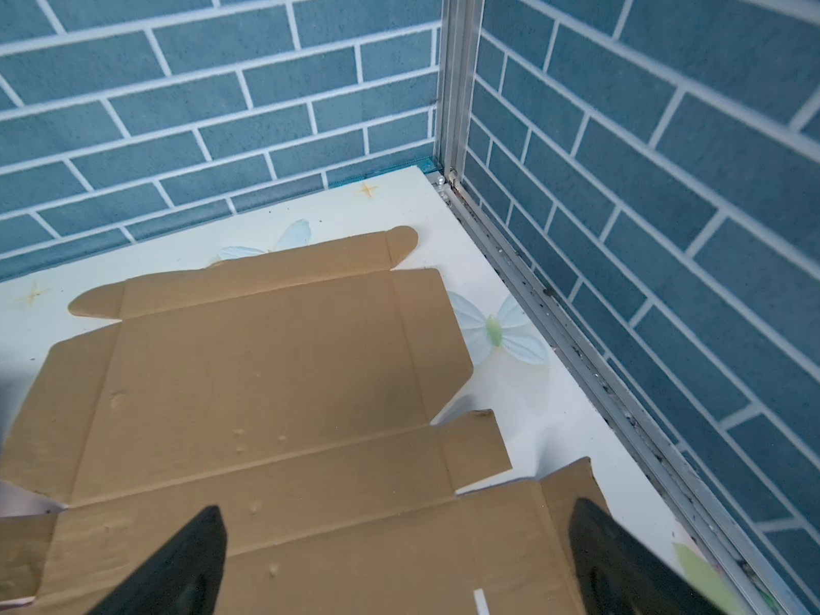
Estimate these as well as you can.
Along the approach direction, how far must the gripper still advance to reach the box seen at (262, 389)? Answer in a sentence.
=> The remaining forward travel before the fingers are even with the box seen at (262, 389) is 17.9 centimeters.
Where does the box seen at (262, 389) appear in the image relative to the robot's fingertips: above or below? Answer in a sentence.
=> The box seen at (262, 389) appears above the robot's fingertips in the image.
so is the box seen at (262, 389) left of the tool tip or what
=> Yes
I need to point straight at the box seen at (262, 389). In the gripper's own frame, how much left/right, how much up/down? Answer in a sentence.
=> To line the gripper up with the box seen at (262, 389) in its own frame, it should move 10.7 centimeters to the left and 9.4 centimeters down.
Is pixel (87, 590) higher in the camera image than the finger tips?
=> No.
